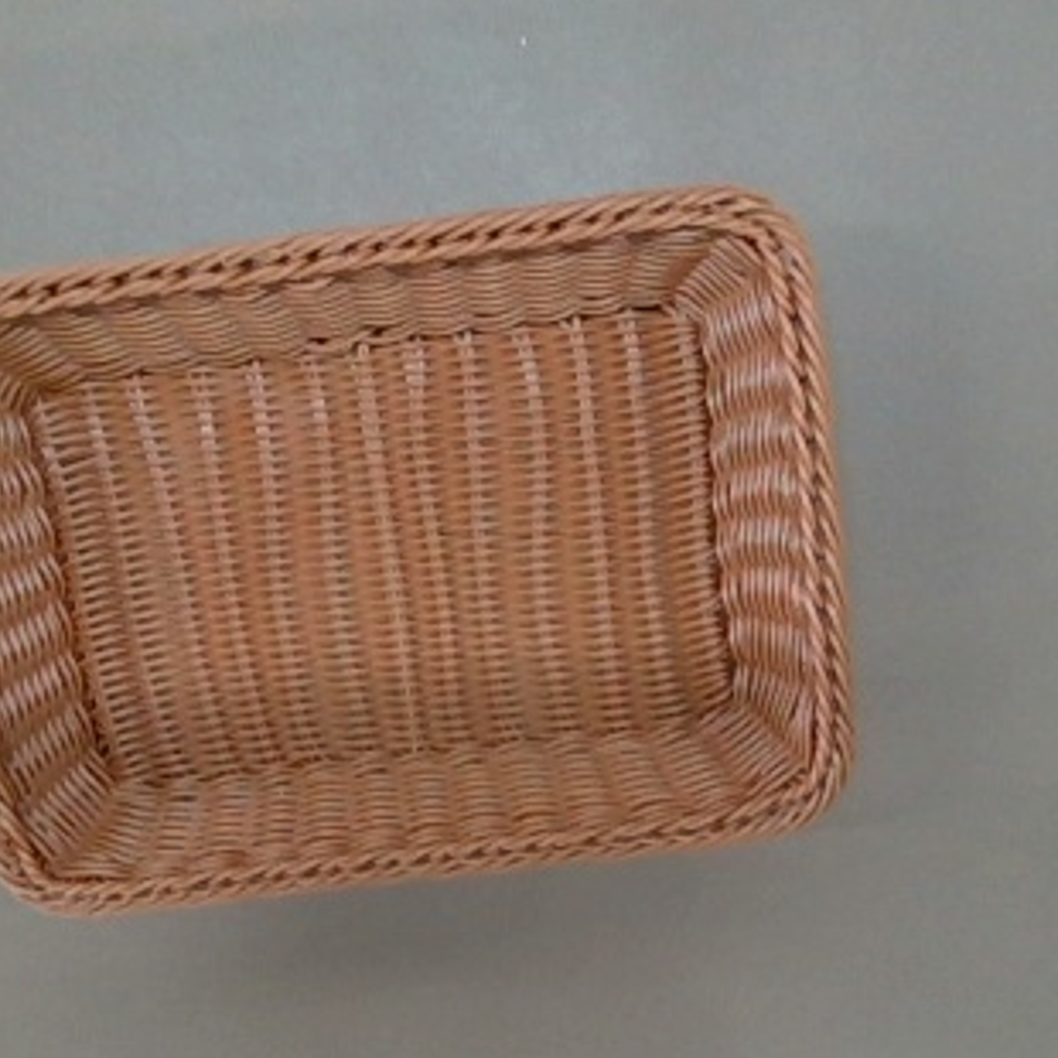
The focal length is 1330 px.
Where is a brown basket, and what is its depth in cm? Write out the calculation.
Position in the image: (377, 554)
Edge pixels: (336, 235), (416, 872)
Apparent size = √((416 - 336)² + (872 - 235)²) = 642 px
Real size ≈ 23.9 cm
Depth = focal length · real size / apparent size = 1330 · 23.9 / 642 = 49.5 cm
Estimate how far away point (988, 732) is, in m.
0.570
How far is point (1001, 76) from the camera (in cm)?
51.7
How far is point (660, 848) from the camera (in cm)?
51.2
